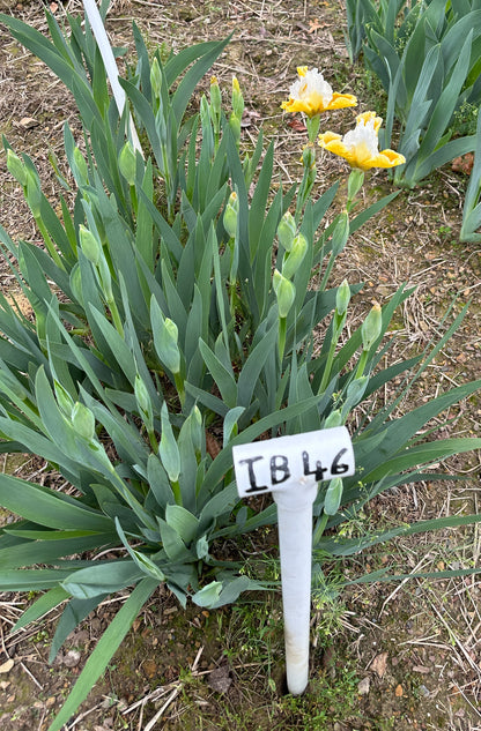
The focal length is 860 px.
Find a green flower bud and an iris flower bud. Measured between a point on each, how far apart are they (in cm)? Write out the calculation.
Green flower bud: at (169, 448), depth ≈ 82.3 cm
Iris flower bud: at (231, 215), depth ≈ 98.2 cm
Difference in the image plane ≈ 25.9 cm
Depth difference = 98.2 - 82.3 = 15.9 cm
Distance = √(difference in the image plane² + depth difference²) = √(25.9² + 15.9²) = 30.4 cm
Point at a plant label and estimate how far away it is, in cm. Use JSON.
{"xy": [293, 461], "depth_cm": 66.7}
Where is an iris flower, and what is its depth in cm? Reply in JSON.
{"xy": [362, 144], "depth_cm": 98.3}
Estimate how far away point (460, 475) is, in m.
1.230
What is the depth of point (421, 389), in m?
1.313
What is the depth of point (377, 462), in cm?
100.8
